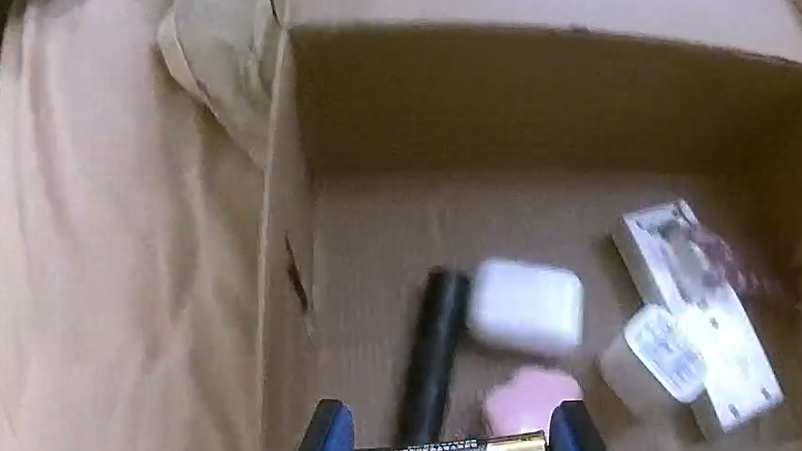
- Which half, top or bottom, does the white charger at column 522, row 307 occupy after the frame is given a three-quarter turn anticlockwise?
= bottom
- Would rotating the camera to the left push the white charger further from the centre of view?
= yes
